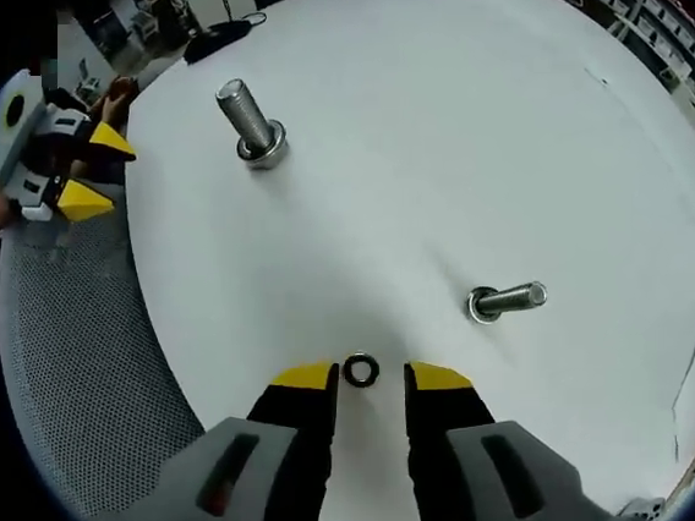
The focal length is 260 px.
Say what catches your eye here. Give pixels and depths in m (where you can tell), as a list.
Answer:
- small dark washer [361,371]: 0.132 m
- slim threaded stud [504,300]: 0.094 m
- mesh chair [76,363]
- thicker threaded stud [251,118]: 0.129 m
- white table [442,143]: 0.157 m

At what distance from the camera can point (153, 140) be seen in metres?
0.214

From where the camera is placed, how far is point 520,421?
0.357 ft

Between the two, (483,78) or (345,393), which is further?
(483,78)

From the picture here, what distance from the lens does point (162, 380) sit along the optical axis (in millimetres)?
143

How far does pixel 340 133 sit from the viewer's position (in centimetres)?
16.9

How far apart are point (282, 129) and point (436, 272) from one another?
13.7cm

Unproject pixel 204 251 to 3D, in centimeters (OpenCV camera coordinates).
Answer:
(-10.1, -0.6, 16.3)

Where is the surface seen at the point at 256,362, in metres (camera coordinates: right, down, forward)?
(-0.055, 0.062, 0.140)

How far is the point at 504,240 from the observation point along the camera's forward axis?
0.136m

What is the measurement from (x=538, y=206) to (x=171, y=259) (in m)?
0.269

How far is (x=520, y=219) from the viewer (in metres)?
0.137

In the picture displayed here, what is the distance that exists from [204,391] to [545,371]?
22.0 centimetres

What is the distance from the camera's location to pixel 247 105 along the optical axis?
120 mm

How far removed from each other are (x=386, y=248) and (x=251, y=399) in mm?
124

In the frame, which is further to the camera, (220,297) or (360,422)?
(220,297)

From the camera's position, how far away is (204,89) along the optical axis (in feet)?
0.718
